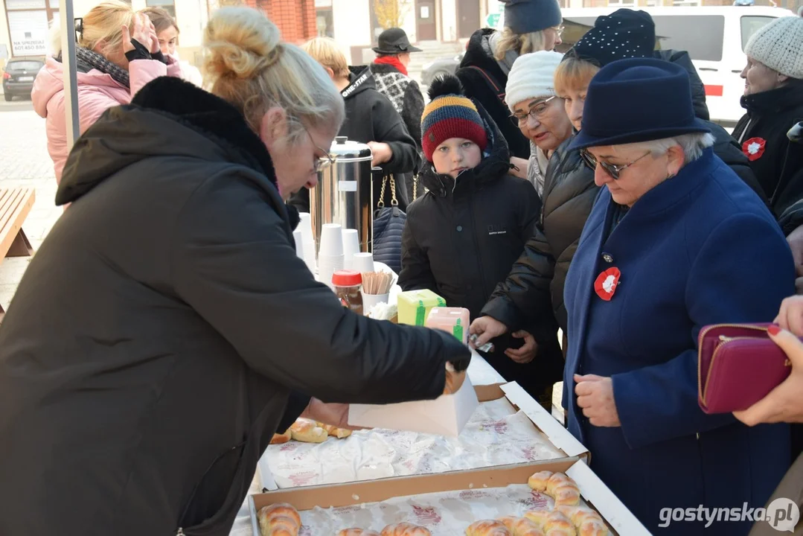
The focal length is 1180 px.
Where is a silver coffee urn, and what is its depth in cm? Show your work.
Position in the image: (344, 192)
Endpoints: (316, 251), (347, 138)
Apparent span = √((347 - 316)² + (251 - 138)²) = 117 px
Actual span ≈ 40.1 cm
Distance from the camera = focal length · actual span / apparent span = 1180 · 40.1 / 117 = 404.4 cm
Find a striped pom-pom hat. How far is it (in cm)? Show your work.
Position in the image: (449, 117)
Endpoints: (445, 76), (453, 137)
Apparent span = √((453 - 445)² + (137 - 76)²) = 62 px
Actual span ≈ 19.3 cm
Distance from the camera = focal length · actual span / apparent span = 1180 · 19.3 / 62 = 367.3 cm
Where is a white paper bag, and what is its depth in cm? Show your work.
Position in the image: (420, 414)
Endpoints: (348, 420), (478, 404)
Apparent span = √((478 - 348)² + (420 - 404)²) = 131 px
Actual span ≈ 26.7 cm
Distance from the camera = focal length · actual span / apparent span = 1180 · 26.7 / 131 = 240.5 cm
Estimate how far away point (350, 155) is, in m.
3.98
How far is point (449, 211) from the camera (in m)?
3.65
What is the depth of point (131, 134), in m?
2.09
